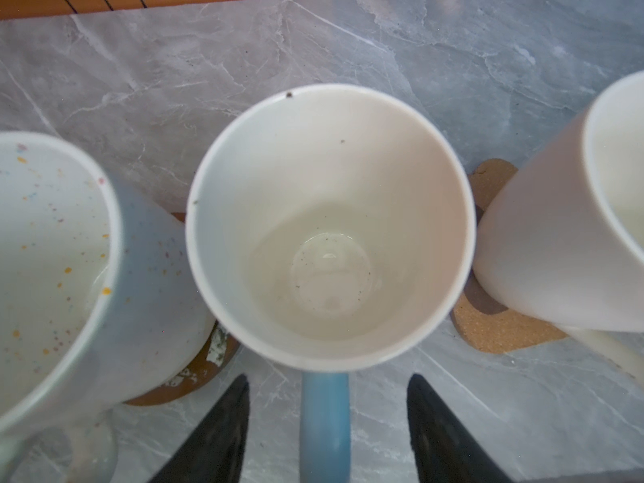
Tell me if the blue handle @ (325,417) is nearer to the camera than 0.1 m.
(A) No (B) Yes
B
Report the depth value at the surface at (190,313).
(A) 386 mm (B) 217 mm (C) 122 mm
C
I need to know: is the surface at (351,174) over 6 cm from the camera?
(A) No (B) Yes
B
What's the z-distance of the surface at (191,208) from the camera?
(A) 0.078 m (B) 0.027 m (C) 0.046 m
A
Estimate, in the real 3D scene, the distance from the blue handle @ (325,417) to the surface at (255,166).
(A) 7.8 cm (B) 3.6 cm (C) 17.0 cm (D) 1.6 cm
A
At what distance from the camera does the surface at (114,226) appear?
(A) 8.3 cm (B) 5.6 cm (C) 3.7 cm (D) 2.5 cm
A
